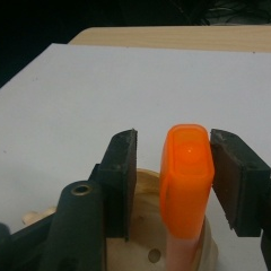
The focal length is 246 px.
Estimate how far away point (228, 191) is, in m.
0.08
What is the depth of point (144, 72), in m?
0.34
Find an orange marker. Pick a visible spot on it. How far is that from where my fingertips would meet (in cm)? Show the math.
Where the fingertips would meet: pixel (171, 149), depth ≈ 11.2 cm
Orange marker: pixel (186, 181), depth ≈ 6.3 cm
Ahead = object depth - fingertip depth = 6.3 - 11.2 = -4.9 cm
Right of the fingertips ≈ 0.0 cm
Down from the fingertips ≈ 0.5 cm
Straight-line distance = √(ahead² + right² + down²) = √((-4.9)² + 0.0² + 0.5²) = 4.9 cm
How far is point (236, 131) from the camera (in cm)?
23.0
